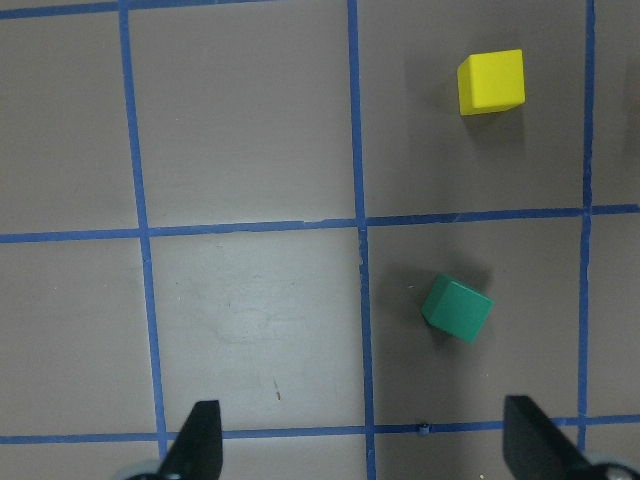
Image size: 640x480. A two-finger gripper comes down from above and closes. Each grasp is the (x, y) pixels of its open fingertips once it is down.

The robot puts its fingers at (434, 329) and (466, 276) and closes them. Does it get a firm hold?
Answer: Yes

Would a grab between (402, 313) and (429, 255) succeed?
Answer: No

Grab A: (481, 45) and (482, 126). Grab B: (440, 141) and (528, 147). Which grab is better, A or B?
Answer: A

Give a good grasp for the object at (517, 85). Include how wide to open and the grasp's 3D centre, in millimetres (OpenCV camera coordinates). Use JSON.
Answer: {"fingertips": [[483, 44], [484, 126]], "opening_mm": 80, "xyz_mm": [160, -154, 464]}

